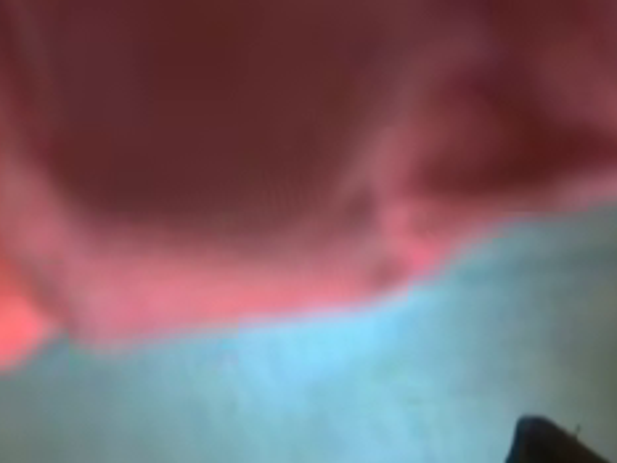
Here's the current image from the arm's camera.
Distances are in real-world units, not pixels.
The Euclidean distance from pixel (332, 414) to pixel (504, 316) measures 3.6 centimetres.
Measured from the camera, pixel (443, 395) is 15.8 centimetres away.
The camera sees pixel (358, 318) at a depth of 14.7 centimetres.
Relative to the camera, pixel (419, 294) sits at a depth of 14.4 centimetres.
